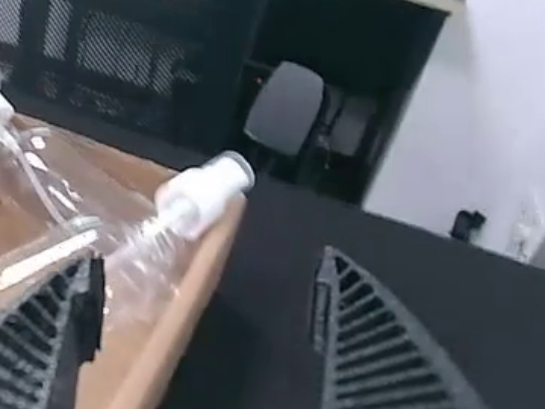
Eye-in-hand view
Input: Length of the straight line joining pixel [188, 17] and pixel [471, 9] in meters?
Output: Roughly 1.069 meters
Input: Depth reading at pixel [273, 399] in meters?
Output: Roughly 0.273 meters
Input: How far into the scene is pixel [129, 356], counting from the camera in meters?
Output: Roughly 0.261 meters
